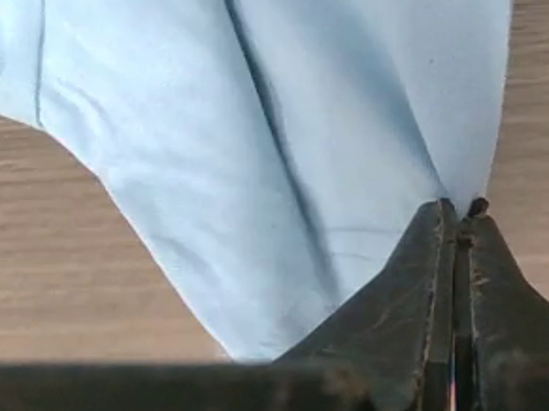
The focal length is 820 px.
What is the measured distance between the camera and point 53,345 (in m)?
0.248

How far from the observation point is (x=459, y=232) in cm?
12.8

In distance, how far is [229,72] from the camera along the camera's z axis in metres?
0.202

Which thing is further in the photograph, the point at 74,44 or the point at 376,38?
the point at 74,44

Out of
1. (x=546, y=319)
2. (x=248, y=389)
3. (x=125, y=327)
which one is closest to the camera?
(x=248, y=389)

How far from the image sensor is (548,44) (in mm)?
182

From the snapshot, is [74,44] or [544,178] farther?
[74,44]

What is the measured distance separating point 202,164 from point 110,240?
3.9 centimetres

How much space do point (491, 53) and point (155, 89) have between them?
0.278 ft

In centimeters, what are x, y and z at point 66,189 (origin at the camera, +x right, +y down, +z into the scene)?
(-5.2, -0.5, 23.3)

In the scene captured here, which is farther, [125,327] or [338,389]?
[125,327]

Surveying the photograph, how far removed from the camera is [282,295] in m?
0.210

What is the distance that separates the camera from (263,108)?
0.672 ft

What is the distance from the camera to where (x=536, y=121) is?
18.8 cm

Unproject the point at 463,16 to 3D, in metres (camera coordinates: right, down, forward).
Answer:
(0.040, -0.041, 0.170)

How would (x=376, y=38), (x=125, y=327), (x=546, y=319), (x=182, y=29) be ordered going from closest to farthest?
(x=546, y=319) → (x=376, y=38) → (x=182, y=29) → (x=125, y=327)

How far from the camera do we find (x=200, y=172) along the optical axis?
211mm

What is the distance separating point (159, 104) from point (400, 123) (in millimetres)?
62

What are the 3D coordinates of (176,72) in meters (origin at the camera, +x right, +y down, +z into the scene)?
(-0.022, -0.032, 0.206)

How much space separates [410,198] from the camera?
7.34 inches

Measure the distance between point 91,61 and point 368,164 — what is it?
75 millimetres

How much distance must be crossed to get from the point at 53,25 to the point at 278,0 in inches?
2.30
